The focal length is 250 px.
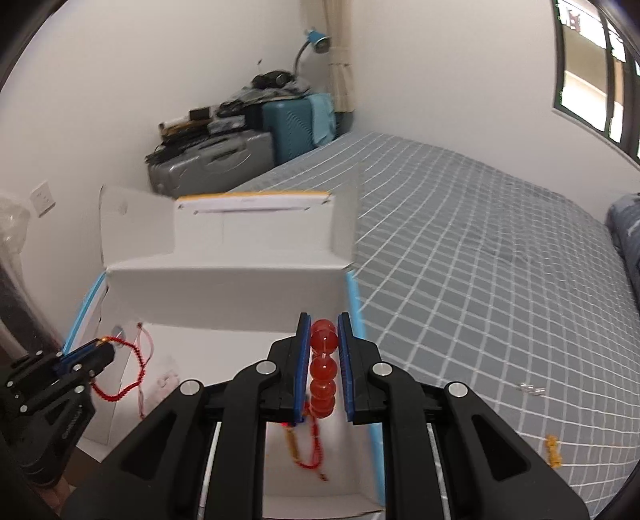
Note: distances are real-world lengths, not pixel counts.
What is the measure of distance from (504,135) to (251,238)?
1.07m

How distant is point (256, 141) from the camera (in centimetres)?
78.4

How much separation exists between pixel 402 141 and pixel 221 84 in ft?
2.74

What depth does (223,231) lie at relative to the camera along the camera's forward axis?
462mm

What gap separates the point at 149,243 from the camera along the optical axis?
0.36 meters

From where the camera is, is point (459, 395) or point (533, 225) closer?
point (459, 395)

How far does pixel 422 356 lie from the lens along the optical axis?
301mm

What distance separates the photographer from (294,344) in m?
0.09

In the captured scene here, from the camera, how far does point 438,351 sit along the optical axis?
305mm

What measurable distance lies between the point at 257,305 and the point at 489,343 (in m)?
0.35

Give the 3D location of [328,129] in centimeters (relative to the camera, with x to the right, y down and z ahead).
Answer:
(0.7, -61.4, 103.8)

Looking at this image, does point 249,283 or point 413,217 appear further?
point 413,217

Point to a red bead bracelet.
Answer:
[323,372]

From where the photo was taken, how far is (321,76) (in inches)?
38.00

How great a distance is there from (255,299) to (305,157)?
74.9 cm

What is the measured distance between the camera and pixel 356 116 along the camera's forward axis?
1.10 meters

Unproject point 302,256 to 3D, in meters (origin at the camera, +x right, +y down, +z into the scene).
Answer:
(-0.047, -0.009, 0.473)

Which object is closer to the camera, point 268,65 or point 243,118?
point 243,118

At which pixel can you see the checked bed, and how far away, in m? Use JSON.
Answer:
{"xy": [480, 260], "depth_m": 0.479}
